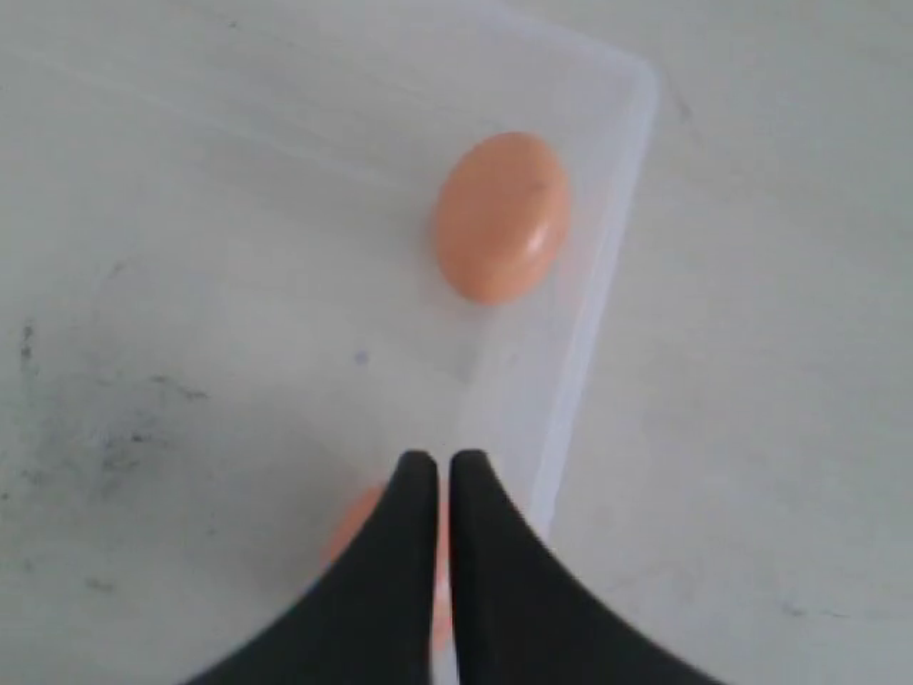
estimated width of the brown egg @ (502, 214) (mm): 41
